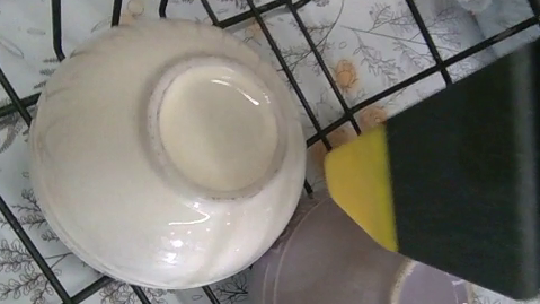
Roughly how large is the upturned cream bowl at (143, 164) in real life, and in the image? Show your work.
Real size ≈ 10.3 cm
Edge pixels: (29, 153), (306, 153)
Size in pixels = 306 − 29 = 277 px
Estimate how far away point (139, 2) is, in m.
0.23
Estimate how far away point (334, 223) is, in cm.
19.7
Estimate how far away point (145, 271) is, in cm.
15.8
